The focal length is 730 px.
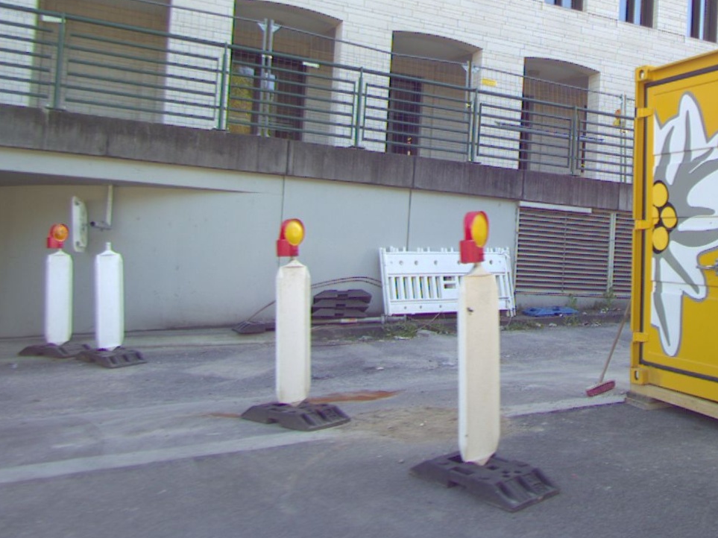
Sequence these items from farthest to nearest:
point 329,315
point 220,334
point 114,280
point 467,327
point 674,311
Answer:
point 329,315, point 220,334, point 114,280, point 674,311, point 467,327

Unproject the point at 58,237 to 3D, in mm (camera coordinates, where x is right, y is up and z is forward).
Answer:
(-3690, 398, 9791)

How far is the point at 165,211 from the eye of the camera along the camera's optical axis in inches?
411

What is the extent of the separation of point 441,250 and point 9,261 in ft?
20.0

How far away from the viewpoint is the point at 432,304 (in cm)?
1120

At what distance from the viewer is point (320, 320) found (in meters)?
10.6

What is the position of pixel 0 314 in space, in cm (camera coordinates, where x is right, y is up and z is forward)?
(-486, -57, 1100)

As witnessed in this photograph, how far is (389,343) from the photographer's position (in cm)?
961

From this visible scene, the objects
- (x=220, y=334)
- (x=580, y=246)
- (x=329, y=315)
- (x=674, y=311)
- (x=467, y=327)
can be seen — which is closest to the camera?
(x=467, y=327)

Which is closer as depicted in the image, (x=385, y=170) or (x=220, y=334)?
(x=220, y=334)

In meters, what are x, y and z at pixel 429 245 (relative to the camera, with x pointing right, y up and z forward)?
(1.12, 0.35, 11.54)

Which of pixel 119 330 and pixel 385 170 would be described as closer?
pixel 119 330

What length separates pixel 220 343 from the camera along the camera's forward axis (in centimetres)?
956

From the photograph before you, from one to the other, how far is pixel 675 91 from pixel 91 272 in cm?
649

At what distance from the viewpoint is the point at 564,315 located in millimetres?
11700

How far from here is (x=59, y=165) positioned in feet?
32.0

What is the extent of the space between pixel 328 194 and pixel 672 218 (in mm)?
6169

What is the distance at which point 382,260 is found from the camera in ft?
36.6

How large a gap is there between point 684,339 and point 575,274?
284 inches

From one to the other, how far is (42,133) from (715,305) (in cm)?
805

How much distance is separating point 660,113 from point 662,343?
1.81 metres

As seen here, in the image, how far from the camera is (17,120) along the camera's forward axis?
374 inches

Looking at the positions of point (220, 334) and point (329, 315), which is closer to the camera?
point (220, 334)
